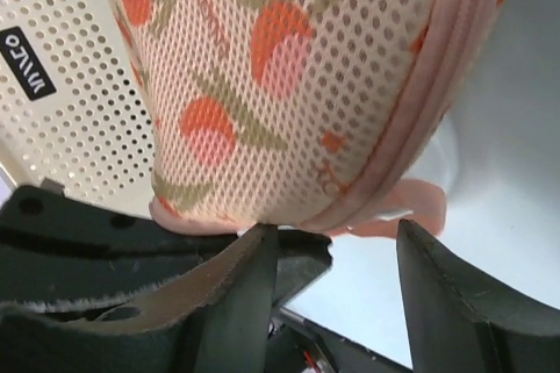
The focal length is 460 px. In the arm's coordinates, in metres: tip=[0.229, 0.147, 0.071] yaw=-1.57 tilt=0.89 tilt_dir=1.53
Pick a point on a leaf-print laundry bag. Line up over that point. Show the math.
Leaf-print laundry bag: at (303, 30)
Spot straight below the gripper: (449, 151)
Gap right in the image ≈ -0.011 m
Gap up in the image ≈ 0.066 m
Image right, in the arm's axes = (cos(yaw), sin(yaw)) = (cos(-1.57), sin(-1.57)) = (0.001, -1.000)
Image up, in the arm's axes = (-sin(yaw), cos(yaw)) = (1.000, 0.001)
Move = gap right · image right + gap up · image up = -0.011 · (0.001, -1.000) + 0.066 · (1.000, 0.001) = (0.066, 0.011) m
Goal = tip + move = (0.229, 0.147) + (0.066, 0.011) = (0.295, 0.158) m
Length of the move = √(0.066² + 0.011²) = 0.067 m
Lined up to begin with (within 0.02 m)? 0.067 ≥ 0.02, so no
